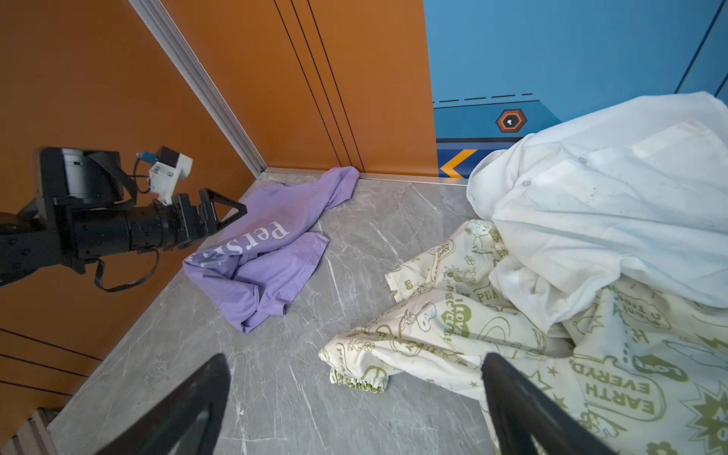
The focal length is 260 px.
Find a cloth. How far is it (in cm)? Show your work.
Pixel: (251, 283)
Opposite edges: (216, 304), (353, 167)
Size in pixels = √((353 - 216)² + (304 - 167)²) = 194 px
Actual size ≈ 42.2 cm
Depth = focal length · actual size / size in pixels = 260 · 42.2 / 194 = 56.6 cm
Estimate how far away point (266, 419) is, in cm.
37.8
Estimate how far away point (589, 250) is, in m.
0.245
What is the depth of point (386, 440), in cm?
31.9
